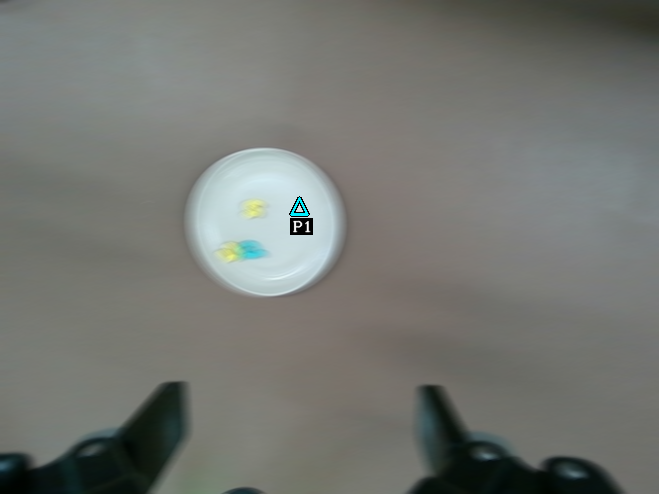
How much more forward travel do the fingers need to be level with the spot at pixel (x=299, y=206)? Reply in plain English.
Estimated 393 mm.
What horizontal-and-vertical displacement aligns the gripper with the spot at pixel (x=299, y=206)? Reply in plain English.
Approximately 31 mm to the left and 73 mm up.
